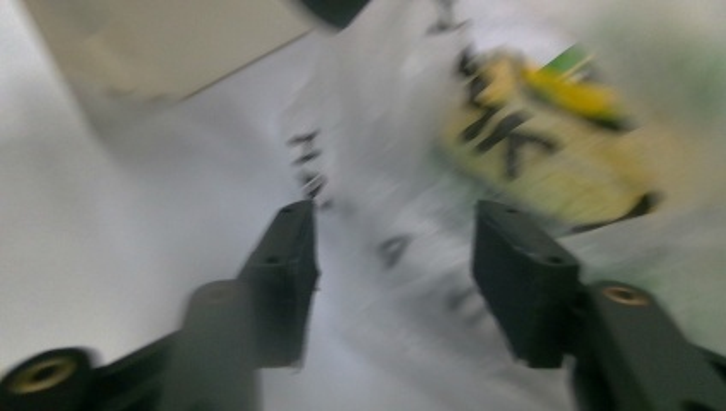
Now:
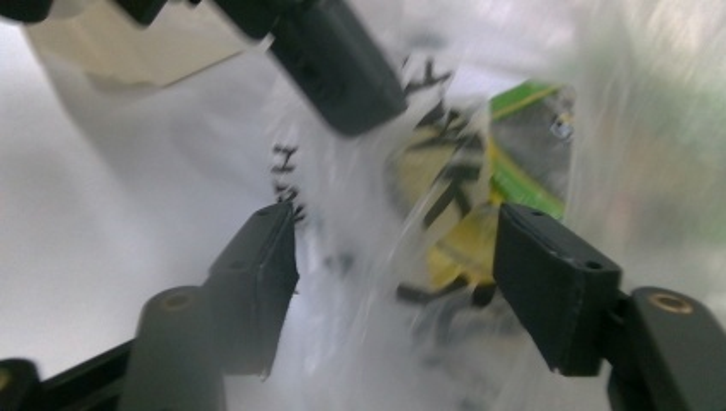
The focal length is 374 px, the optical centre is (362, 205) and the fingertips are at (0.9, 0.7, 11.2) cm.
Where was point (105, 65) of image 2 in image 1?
[125, 82]
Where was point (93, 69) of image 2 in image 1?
[113, 85]
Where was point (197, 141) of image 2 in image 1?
[219, 140]
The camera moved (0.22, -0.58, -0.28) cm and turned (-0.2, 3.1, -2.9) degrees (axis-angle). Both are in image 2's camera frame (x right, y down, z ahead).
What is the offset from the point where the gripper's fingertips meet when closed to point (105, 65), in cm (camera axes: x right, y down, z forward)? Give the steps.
In image 1: (125, 82)
Lens distortion: small
Without the rotation = (125, 82) rotated by (0.2, -3.1, 2.9) degrees = (102, 63)
Disparity in x = 102 - 105 = -3 px, too small to triangulate
Depth by eye ~ 20.3 cm
Right of the camera ~ -14.1 cm
Down from the camera ~ -7.7 cm
Offset = (right, down, depth) - fingertips = (-14.1, -7.7, 20.3) - (0.9, 0.7, 11.2) = (-15.0, -8.4, 9.1) cm
Between the fingers? no
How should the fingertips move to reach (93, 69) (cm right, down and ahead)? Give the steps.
In image 1: (113, 85)
Lens distortion: small
Without the rotation = (113, 85) rotated by (0.2, -3.1, 2.9) degrees = (89, 65)
Disparity in x = 89 - 93 = -4 px, too small to triangulate
Depth by eye ~ 20.9 cm
Right of the camera ~ -15.2 cm
Down from the camera ~ -7.7 cm
Offset = (right, down, depth) - fingertips = (-15.2, -7.7, 20.9) - (0.9, 0.7, 11.2) = (-16.1, -8.4, 9.7) cm
Between the fingers? no
